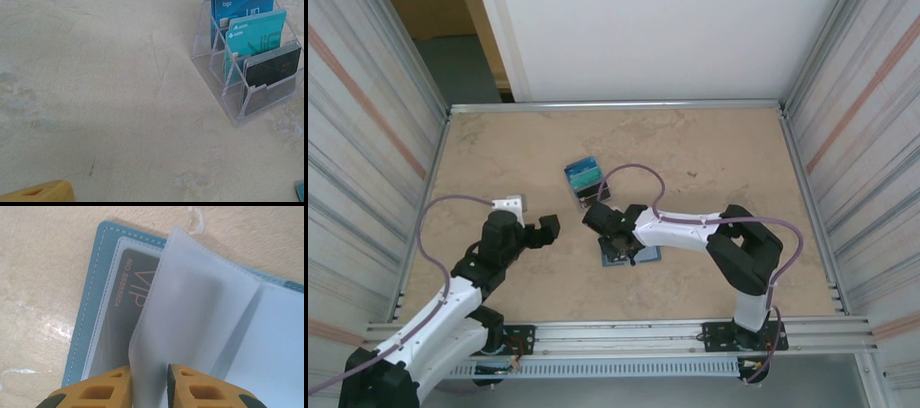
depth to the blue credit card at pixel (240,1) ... 9.6 inches
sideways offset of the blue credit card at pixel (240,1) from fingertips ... right by 2.1 inches
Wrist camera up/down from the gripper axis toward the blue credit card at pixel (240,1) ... up
